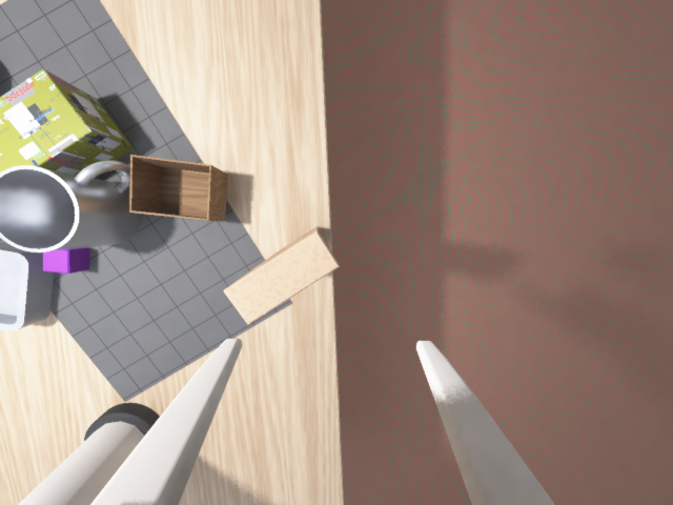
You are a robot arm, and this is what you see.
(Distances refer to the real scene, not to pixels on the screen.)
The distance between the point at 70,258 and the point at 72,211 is 58mm.
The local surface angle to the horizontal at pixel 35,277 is 90 deg.
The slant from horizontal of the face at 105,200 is 90 deg.
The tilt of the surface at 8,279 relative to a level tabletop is 0 deg.
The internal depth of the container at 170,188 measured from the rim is 48mm.
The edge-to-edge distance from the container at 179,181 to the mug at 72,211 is 8mm.
